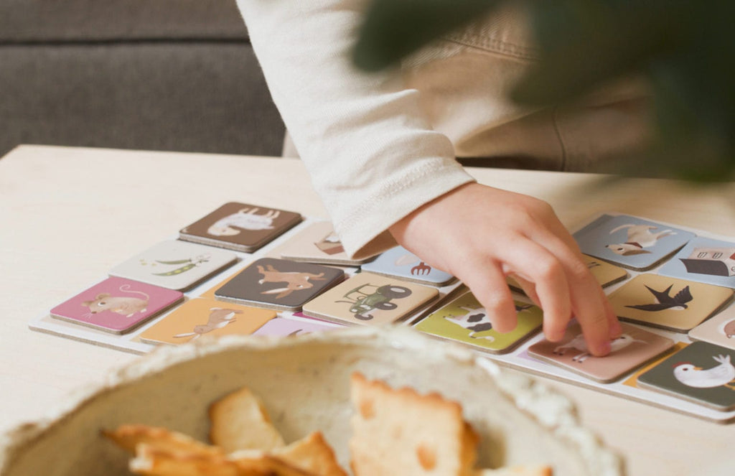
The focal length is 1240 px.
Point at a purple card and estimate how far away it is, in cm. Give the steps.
Pixel: (117, 304)
Edges: (51, 314), (183, 296)
Size in the image = √((183 - 51)² + (314 - 296)²) = 133 px
Real size ≈ 7.1 cm
Depth = focal length × real size / size in the image = 1240 × 7.1 / 133 = 66.2 cm
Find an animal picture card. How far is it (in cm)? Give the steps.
Pixel: (605, 365)
Edges: (531, 355), (672, 345)
Size in the image = √((672 - 531)² + (355 - 345)²) = 141 px
Real size ≈ 6.5 cm
Depth = focal length × real size / size in the image = 1240 × 6.5 / 141 = 57.2 cm
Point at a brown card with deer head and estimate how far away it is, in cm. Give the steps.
Pixel: (279, 284)
Edges: (214, 293), (342, 276)
Size in the image = √((342 - 214)² + (293 - 276)²) = 129 px
Real size ≈ 6.9 cm
Depth = focal length × real size / size in the image = 1240 × 6.9 / 129 = 66.3 cm
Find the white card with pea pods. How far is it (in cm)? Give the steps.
Pixel: (174, 265)
Edges: (110, 271), (236, 259)
Size in the image = √((236 - 110)² + (271 - 259)²) = 127 px
Real size ≈ 7.2 cm
Depth = focal length × real size / size in the image = 1240 × 7.2 / 127 = 70.3 cm
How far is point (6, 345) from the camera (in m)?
0.627
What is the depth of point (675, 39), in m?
0.334
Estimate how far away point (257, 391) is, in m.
0.452
